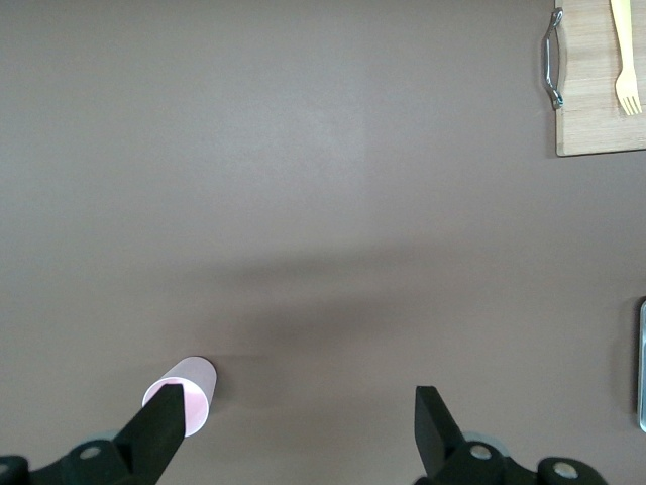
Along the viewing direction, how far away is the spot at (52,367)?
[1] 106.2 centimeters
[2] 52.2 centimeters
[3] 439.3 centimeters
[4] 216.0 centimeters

2

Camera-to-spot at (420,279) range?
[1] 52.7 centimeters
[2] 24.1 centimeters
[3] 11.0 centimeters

1

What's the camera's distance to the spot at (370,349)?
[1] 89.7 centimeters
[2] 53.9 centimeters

2

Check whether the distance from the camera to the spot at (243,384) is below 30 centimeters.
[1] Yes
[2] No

2

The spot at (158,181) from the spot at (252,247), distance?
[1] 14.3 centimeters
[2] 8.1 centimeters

1

